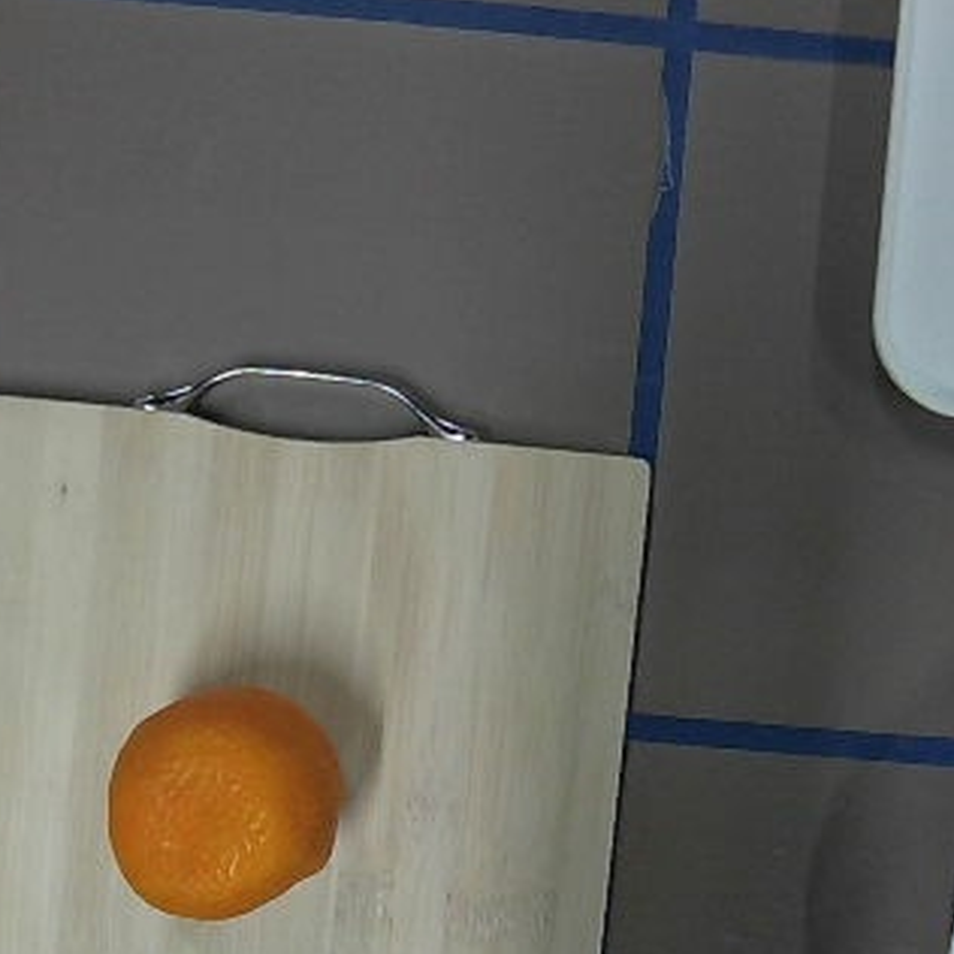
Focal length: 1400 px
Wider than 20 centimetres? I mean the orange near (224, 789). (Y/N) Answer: N
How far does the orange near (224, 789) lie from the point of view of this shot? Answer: ~41.7 centimetres
